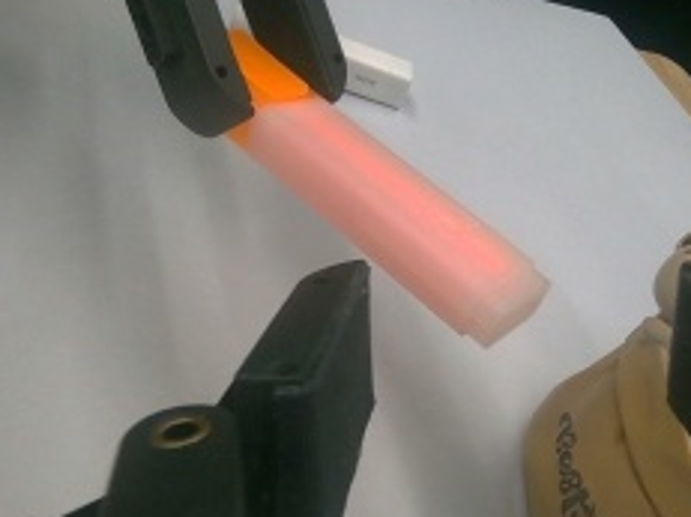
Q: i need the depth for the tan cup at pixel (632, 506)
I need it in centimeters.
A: roughly 15.3 cm
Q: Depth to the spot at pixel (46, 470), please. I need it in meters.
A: roughly 0.178 m
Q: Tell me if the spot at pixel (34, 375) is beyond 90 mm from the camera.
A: yes
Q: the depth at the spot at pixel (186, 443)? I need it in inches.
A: roughly 2.5 in
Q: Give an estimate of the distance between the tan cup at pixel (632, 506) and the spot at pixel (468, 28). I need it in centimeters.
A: roughly 36.0 cm
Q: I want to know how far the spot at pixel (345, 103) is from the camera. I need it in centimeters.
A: roughly 33.0 cm
